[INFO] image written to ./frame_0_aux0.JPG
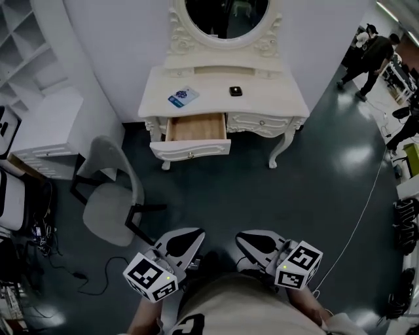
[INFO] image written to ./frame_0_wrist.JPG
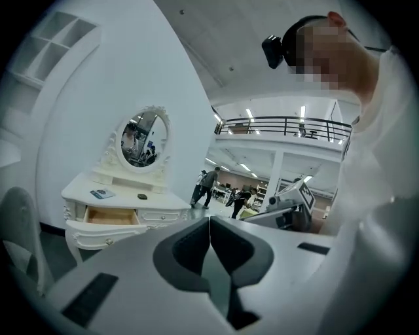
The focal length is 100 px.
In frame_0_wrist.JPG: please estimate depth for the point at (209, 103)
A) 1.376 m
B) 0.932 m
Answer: A
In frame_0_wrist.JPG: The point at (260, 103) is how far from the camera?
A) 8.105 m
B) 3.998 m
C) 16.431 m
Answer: B
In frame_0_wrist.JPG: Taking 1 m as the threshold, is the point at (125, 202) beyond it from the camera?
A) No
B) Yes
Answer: A
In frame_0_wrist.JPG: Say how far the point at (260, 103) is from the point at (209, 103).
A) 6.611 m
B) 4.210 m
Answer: B
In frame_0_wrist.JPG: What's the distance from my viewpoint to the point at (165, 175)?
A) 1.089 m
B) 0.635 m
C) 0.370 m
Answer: A
